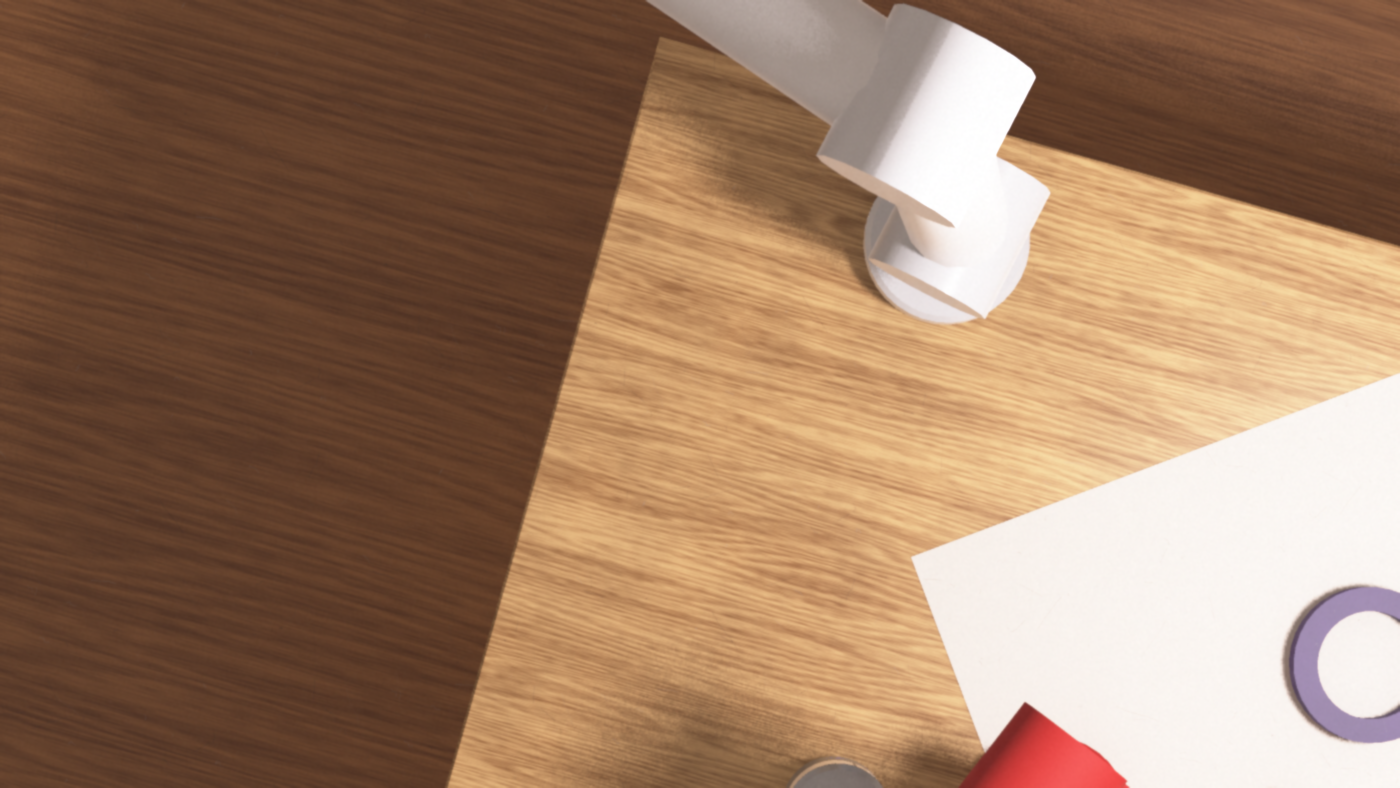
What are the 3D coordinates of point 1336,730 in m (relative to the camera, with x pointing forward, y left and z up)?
(2.934, -0.448, -0.237)

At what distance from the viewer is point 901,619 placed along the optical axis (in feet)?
9.72

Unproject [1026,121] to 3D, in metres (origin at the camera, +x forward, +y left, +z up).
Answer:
(3.650, -0.286, 0.239)

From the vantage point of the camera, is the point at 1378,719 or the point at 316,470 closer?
the point at 1378,719

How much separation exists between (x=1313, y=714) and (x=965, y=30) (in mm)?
815

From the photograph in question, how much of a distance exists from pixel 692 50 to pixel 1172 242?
36.9 cm

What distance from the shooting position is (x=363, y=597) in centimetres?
363.4

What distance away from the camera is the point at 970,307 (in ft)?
9.12

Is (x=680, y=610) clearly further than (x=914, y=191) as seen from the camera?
Yes

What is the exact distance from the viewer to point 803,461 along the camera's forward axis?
2.97m

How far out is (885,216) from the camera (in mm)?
2938

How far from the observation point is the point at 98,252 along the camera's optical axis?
3.65 meters

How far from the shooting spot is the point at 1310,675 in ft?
9.63

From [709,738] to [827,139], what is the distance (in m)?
0.74

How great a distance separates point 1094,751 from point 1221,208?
0.40 metres

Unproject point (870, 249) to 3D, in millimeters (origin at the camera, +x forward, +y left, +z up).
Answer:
(2938, -120, 102)

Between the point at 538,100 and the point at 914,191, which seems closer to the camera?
the point at 914,191

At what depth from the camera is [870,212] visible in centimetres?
294.2

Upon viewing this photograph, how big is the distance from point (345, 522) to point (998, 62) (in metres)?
1.44

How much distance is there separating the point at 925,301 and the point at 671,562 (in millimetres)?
259

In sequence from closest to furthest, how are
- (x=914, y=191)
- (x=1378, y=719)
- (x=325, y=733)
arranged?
1. (x=914, y=191)
2. (x=1378, y=719)
3. (x=325, y=733)

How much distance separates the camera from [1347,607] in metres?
2.94

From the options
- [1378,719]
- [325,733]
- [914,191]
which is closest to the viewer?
[914,191]
